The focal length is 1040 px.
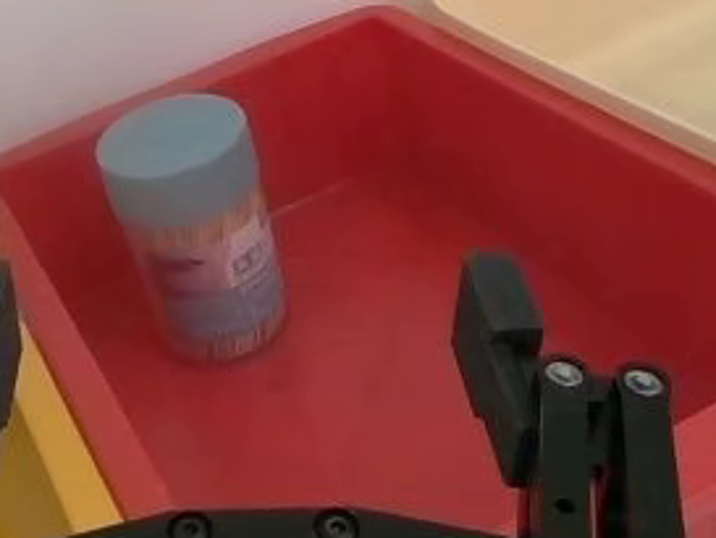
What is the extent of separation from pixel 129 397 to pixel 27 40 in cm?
13.7

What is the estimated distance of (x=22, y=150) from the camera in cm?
36.4

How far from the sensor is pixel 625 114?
324 millimetres

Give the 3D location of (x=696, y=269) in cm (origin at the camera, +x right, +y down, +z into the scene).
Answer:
(9.5, -0.1, 31.1)

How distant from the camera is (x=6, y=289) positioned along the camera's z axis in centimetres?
16.2

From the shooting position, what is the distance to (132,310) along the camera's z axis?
1.265ft

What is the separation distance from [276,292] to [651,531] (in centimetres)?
23.3

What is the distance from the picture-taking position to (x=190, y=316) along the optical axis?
1.135ft

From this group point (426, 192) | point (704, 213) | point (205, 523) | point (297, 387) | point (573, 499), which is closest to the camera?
point (205, 523)

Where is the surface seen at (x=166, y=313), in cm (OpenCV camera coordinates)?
(-6.6, 1.5, 35.1)

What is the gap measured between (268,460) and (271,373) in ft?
0.12

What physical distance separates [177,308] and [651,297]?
15.0 centimetres

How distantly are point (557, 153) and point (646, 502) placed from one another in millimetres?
211

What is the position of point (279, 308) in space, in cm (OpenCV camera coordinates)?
(-2.8, 1.4, 36.8)

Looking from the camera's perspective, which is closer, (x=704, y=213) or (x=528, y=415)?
(x=528, y=415)

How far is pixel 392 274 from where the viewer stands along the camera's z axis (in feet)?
1.29

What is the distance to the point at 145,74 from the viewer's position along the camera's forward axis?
399mm

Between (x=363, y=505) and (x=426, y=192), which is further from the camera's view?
(x=426, y=192)

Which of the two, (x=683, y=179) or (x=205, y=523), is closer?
(x=205, y=523)

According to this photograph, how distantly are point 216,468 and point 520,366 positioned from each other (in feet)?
0.60

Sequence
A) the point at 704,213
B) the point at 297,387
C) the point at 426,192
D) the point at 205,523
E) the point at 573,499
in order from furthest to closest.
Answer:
1. the point at 426,192
2. the point at 297,387
3. the point at 704,213
4. the point at 573,499
5. the point at 205,523

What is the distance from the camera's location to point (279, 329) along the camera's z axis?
0.37m

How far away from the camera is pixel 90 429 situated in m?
0.25
